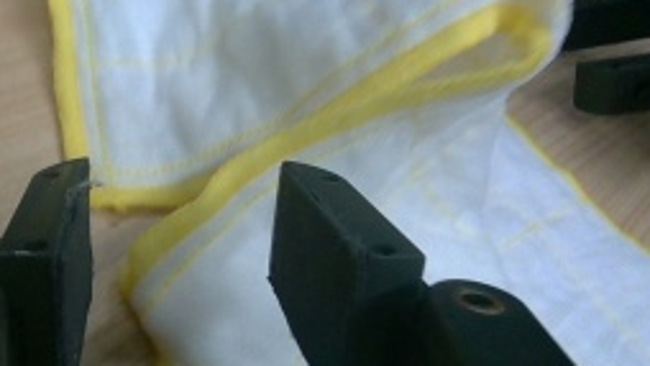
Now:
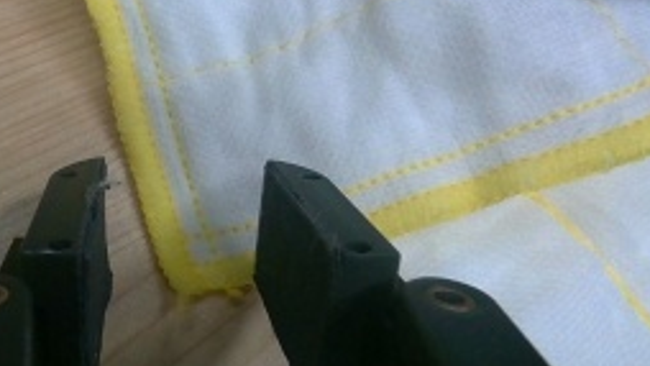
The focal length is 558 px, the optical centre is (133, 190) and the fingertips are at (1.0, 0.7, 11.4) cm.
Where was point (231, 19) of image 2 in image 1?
[148, 33]
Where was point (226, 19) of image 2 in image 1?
[144, 32]
